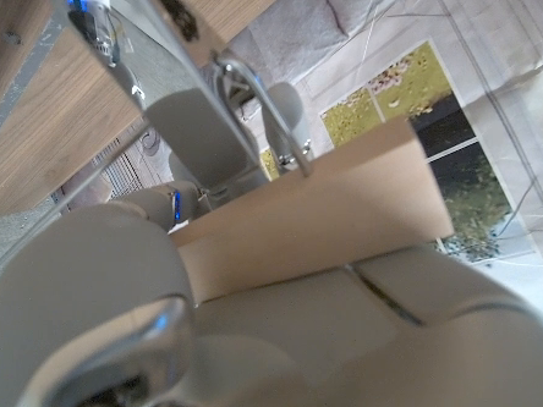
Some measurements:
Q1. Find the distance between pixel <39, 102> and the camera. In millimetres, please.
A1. Approximately 334 mm.

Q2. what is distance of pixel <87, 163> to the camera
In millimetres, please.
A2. I'd estimate 622 mm.

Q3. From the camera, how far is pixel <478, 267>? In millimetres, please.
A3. Maybe 382 mm.

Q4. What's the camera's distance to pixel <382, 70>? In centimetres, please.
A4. 40.9 cm or so.

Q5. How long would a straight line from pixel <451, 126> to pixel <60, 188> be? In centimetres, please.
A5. Approximately 85.9 cm.

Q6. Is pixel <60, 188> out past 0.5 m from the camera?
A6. yep

